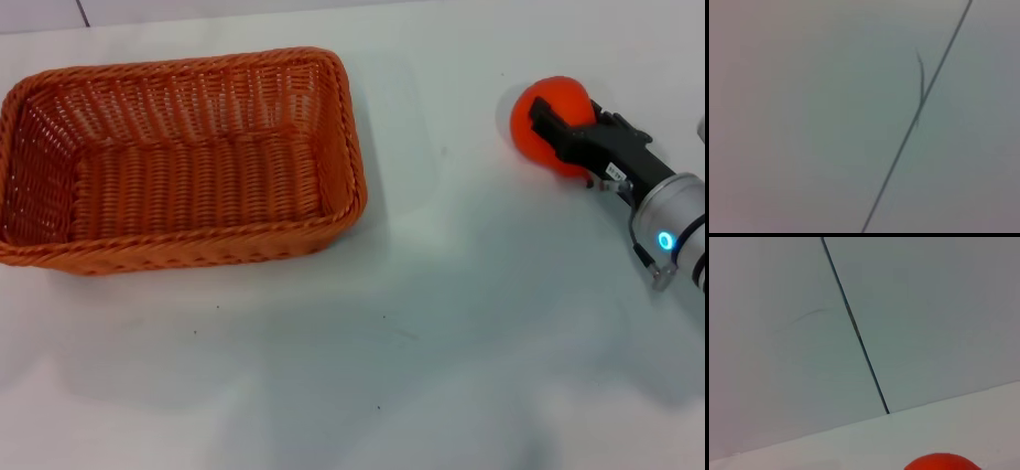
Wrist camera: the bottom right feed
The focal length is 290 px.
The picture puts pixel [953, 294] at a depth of 42.9 centimeters.
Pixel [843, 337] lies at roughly 45.2 centimeters from the camera.
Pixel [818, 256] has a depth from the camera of 40.6 centimeters.
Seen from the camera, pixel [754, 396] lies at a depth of 49.3 centimeters.
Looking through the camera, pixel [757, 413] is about 50.4 centimeters away.
